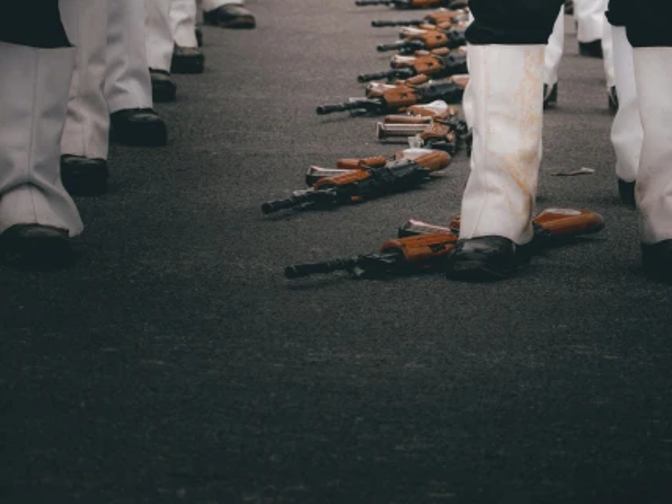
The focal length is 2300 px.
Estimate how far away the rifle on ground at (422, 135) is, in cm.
695.7
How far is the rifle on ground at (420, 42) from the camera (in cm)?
903.1
